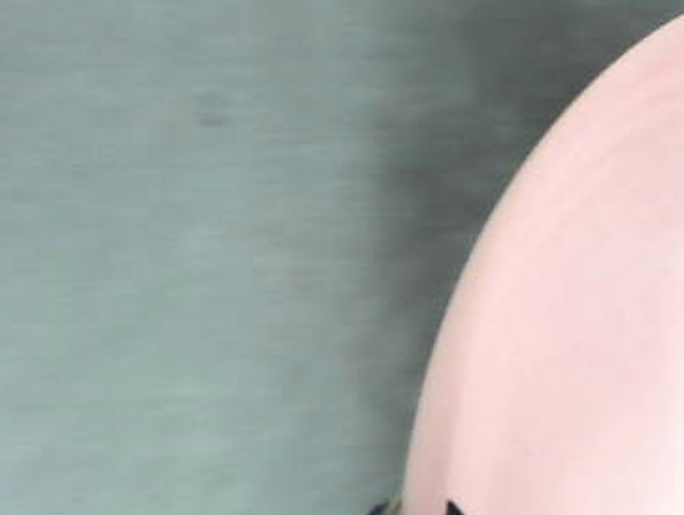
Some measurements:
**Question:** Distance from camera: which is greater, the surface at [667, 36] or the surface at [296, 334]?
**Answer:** The surface at [296, 334], it's more distant.

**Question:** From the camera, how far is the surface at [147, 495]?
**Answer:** It's 36.6 centimetres away.

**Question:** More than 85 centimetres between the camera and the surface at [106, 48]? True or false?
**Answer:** false

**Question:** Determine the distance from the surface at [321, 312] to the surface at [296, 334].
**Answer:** Around 1.4 centimetres, point to point.

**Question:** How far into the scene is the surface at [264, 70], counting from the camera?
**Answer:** I'd estimate 40.1 centimetres.

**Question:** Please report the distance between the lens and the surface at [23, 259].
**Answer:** I'd say 39.5 centimetres.

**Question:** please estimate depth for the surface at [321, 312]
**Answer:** Roughly 37.4 centimetres from the viewpoint.

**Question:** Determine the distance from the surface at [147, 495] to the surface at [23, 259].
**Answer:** They're about 11.9 centimetres apart.

